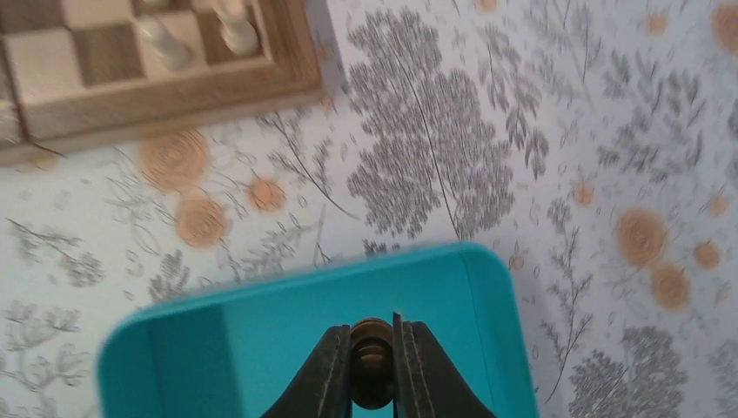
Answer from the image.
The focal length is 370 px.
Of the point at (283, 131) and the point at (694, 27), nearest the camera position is the point at (283, 131).
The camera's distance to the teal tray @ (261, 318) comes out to 21.2 centimetres.
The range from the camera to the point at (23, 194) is 19.8 centimetres.
